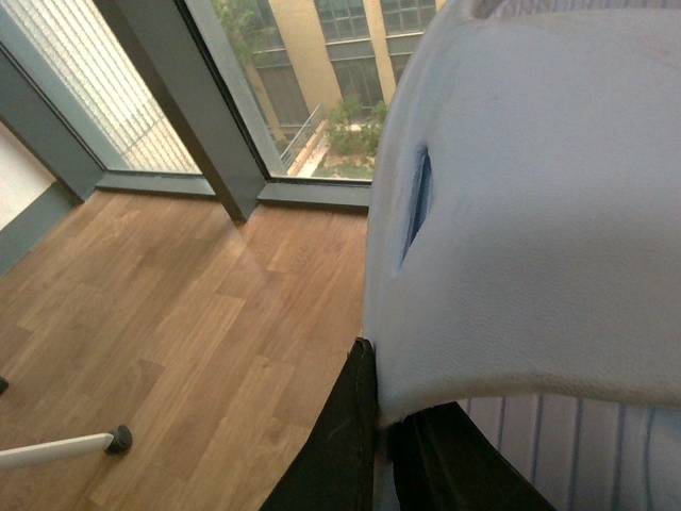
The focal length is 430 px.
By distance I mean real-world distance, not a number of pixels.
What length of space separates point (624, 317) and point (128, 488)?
101.5 cm

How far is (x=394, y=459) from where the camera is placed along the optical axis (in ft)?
0.256

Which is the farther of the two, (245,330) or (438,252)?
(245,330)

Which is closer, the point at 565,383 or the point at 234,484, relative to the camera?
the point at 565,383

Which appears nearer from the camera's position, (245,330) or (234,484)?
(234,484)

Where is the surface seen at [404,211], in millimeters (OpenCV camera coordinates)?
(14, -11, 95)

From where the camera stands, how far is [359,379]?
78 millimetres

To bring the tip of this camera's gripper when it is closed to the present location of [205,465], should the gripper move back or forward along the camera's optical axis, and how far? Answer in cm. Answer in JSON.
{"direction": "forward", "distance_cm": 72.0}

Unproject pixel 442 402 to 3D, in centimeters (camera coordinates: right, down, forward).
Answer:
(1.7, 2.3, 7.0)

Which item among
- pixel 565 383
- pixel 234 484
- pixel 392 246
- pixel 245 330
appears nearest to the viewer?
pixel 565 383

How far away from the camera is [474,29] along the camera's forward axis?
11.4 cm

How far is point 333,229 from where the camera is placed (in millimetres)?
1167

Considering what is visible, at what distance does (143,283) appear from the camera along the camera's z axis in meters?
1.244

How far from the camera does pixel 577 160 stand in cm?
7.2

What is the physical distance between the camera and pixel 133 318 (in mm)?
1156

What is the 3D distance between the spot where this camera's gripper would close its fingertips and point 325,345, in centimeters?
83.9

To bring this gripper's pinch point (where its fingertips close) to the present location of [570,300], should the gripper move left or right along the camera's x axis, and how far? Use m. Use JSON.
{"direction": "right", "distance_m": 0.026}

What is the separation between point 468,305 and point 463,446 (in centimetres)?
2.2

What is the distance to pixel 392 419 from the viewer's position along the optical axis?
0.253 feet

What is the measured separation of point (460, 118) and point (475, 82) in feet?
0.042

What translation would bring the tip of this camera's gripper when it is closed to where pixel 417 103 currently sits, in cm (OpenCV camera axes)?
(1.1, -6.1, 0.6)

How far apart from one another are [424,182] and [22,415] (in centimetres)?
129.4

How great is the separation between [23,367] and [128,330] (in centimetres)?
30.9

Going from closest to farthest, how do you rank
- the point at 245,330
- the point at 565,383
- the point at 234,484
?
the point at 565,383 < the point at 234,484 < the point at 245,330

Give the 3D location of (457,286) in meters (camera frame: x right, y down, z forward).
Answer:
(0.019, 0.004, 0.070)

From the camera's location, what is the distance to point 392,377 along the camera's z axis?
0.078 metres

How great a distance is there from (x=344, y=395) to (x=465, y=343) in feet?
0.077
